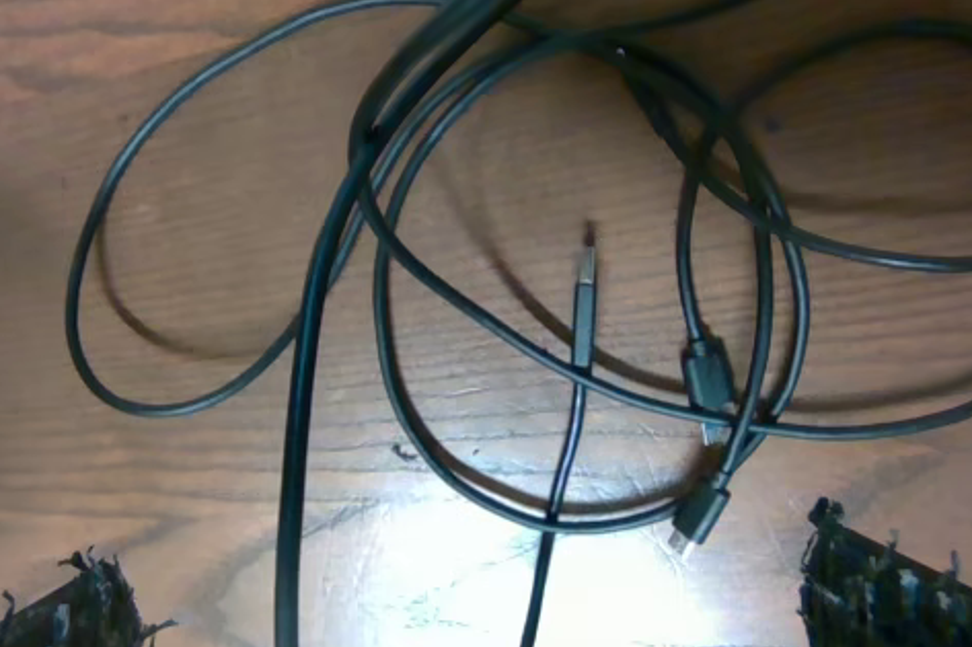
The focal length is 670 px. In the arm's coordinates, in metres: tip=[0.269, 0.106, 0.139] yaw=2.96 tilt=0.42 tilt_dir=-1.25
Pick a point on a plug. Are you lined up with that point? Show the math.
Plug: pixel (705, 362)
Spot straight below the gripper: (538, 433)
Offset right in the image ≈ 0.056 m
Offset up in the image ≈ 0.028 m
Image right, in the arm's axes = (cos(yaw), sin(yaw)) = (cos(2.96), sin(2.96)) = (-0.984, 0.181)
Image up, in the arm's axes = (-sin(yaw), cos(yaw)) = (-0.181, -0.984)
Move = offset right × image right + offset up × image up = 0.056 × (-0.984, 0.181) + 0.028 × (-0.181, -0.984) = (-0.060, -0.017) m
New position = tip + move = (0.269, 0.106) + (-0.060, -0.017) = (0.209, 0.089) m
Distance to move = √((-0.060)² + (-0.017)²) = 0.062 m
Lined up (within 0.02 m)? 0.062 ≥ 0.02, so no
